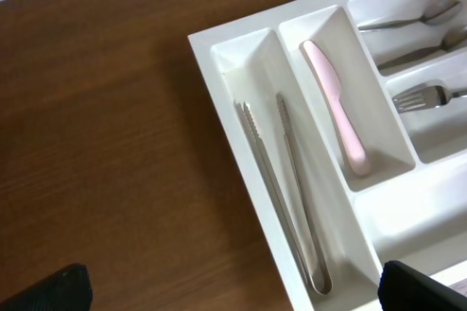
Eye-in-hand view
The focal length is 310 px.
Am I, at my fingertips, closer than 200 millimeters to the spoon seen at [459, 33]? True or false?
False
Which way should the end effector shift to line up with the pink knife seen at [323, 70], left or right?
Right
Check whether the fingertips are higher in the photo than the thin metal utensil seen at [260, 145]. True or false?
False
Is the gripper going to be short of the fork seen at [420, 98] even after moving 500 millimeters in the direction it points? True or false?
False
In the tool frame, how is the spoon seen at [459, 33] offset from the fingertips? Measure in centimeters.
27.7 centimeters to the right; 5.9 centimeters up; 34.5 centimeters forward
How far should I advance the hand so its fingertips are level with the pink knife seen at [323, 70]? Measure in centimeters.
31.6 centimeters
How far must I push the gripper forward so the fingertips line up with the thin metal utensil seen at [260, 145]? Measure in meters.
0.264 meters
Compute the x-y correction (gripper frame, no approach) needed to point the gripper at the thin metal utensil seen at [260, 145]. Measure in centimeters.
2.7 centimeters to the right; 5.8 centimeters down
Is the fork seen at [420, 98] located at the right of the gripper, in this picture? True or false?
True
